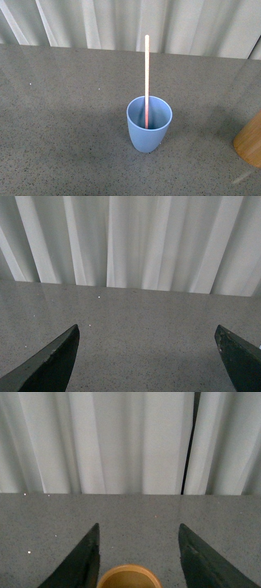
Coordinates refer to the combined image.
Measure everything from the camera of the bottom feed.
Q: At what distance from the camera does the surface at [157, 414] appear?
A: The surface at [157, 414] sits about 514 millimetres away.
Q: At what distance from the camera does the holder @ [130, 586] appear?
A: The holder @ [130, 586] sits about 298 millimetres away.
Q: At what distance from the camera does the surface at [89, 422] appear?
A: The surface at [89, 422] sits about 520 millimetres away.
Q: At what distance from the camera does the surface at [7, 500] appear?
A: The surface at [7, 500] sits about 637 millimetres away.
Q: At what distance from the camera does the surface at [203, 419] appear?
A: The surface at [203, 419] sits about 524 millimetres away.
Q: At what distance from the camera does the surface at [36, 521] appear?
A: The surface at [36, 521] sits about 554 millimetres away.
